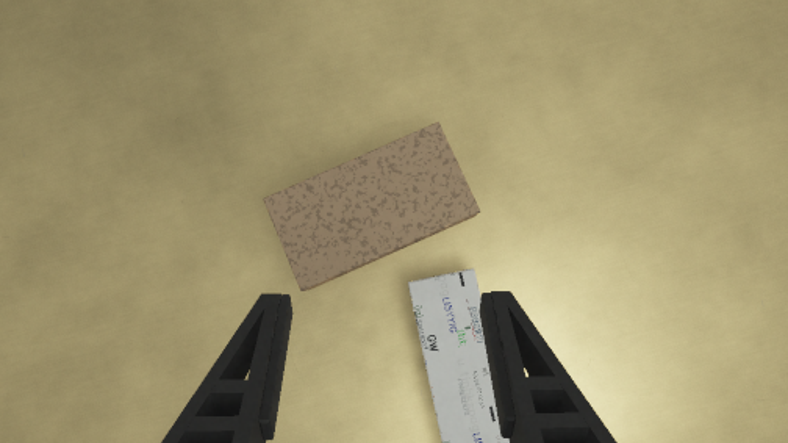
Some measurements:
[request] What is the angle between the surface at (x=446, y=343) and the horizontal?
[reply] 0 deg.
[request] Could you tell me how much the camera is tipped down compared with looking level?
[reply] 85 deg.
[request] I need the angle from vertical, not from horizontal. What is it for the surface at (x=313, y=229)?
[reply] 90 deg.
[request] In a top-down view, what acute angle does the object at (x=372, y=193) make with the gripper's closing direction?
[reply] 23 deg.
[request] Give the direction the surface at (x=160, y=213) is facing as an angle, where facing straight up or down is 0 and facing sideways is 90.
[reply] 0 deg.
